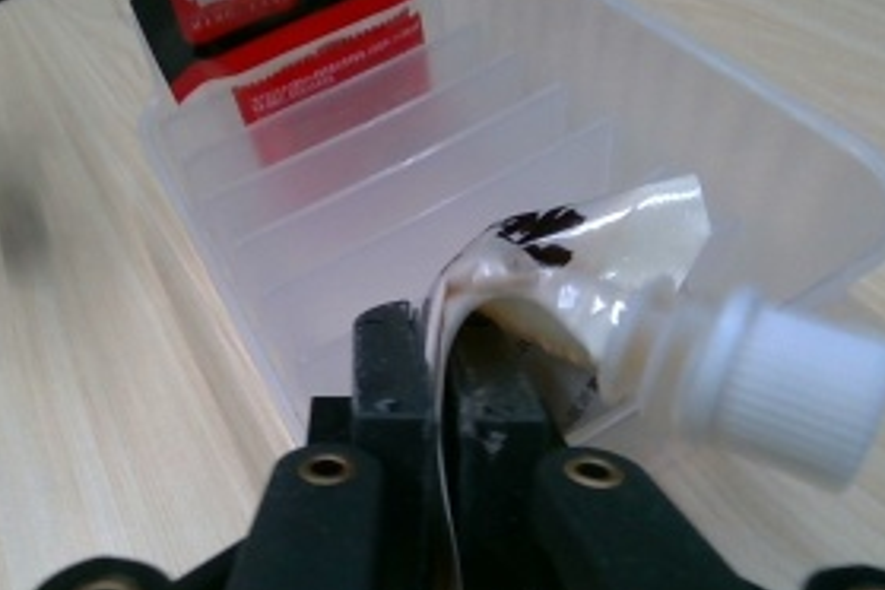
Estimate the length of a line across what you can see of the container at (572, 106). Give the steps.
Actual size ≈ 17.5 cm
Opposite edges: (191, 232), (762, 83)
Size in pixels = sqrt((762 - 191)^2 + (232 - 83)^2) = 590 px
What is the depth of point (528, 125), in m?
0.235
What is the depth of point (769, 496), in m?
0.204
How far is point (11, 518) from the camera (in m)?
0.240
